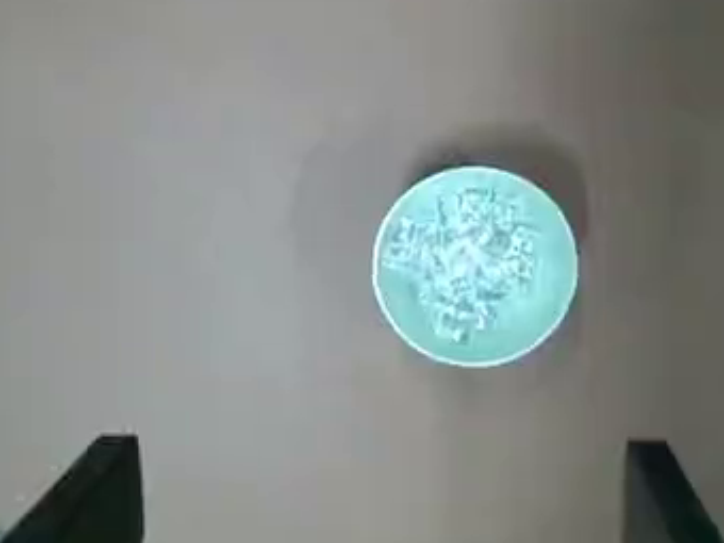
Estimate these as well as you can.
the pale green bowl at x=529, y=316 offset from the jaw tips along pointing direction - 40.6cm
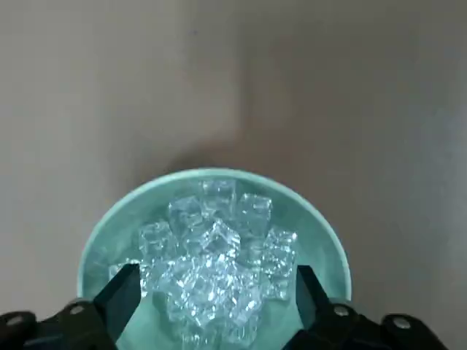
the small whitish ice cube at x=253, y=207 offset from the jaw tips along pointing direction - 0.9cm
